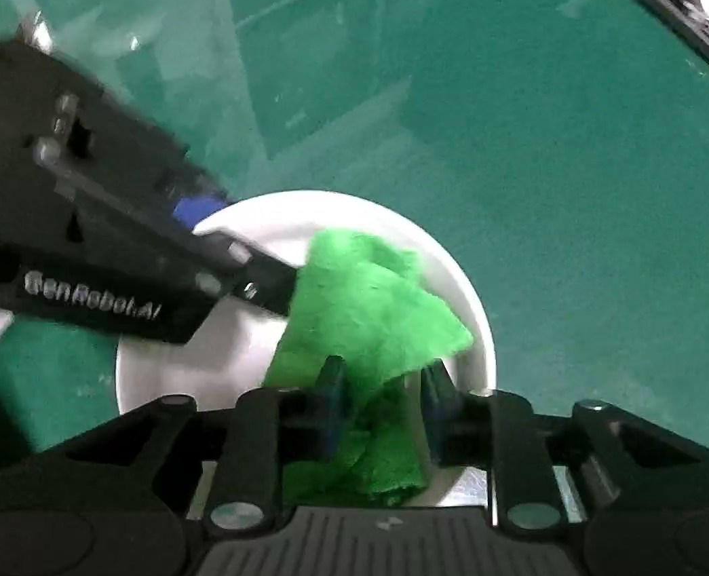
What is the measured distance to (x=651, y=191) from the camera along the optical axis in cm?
22.9

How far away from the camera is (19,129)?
4.20 inches

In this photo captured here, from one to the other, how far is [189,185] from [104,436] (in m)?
0.11

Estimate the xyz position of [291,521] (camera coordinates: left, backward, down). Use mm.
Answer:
(8, -57, 28)

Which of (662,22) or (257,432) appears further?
(662,22)

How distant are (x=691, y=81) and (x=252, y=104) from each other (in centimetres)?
27.4

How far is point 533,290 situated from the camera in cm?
21.1

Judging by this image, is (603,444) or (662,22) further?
(662,22)

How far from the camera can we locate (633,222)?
22.3 centimetres

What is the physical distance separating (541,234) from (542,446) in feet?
0.53

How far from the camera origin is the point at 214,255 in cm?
13.3

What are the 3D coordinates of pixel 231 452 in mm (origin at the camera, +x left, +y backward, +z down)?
(19, -73, 25)

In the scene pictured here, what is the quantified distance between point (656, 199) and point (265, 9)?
0.24 meters

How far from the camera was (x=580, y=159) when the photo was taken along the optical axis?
232mm

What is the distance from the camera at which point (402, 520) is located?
5.6 centimetres

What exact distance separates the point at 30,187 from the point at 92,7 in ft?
0.81

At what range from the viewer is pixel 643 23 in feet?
0.88

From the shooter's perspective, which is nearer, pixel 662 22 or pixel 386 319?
pixel 386 319

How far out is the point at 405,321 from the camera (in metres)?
0.13

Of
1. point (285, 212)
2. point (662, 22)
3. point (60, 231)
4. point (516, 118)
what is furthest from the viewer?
point (662, 22)

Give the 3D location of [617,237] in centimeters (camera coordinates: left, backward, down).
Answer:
(-12.6, -22.0, -2.3)

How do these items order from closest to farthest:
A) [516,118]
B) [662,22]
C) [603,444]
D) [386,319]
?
[603,444] → [386,319] → [516,118] → [662,22]

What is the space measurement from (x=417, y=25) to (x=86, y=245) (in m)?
0.23
